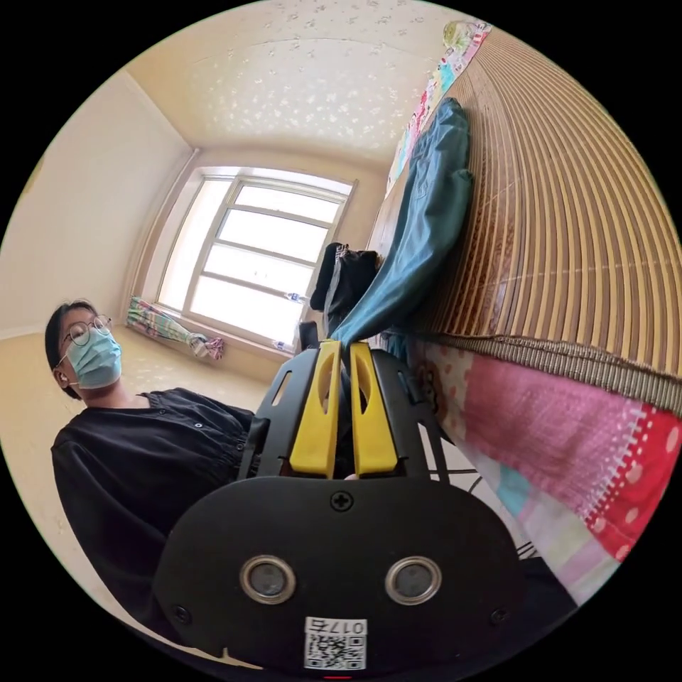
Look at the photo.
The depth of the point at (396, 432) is 6.9 centimeters.
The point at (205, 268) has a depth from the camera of 214.3 centimeters.
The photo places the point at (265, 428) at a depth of 7.1 centimeters.
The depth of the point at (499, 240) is 13.3 centimeters.
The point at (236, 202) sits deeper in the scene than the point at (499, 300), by 193.2 centimeters.
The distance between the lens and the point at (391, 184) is 114.8 centimeters.
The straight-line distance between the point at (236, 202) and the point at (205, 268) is 99.4 centimeters.
